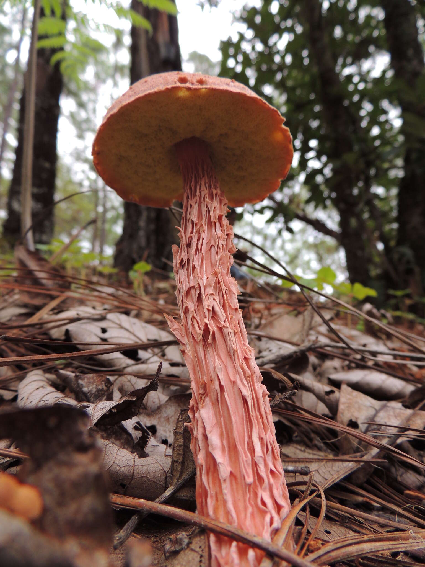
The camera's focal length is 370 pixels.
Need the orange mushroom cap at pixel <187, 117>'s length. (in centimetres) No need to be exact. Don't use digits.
Seven centimetres

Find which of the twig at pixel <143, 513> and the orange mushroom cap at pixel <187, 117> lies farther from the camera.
The orange mushroom cap

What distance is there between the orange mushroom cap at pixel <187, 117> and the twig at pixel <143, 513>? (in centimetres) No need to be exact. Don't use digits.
Twelve centimetres

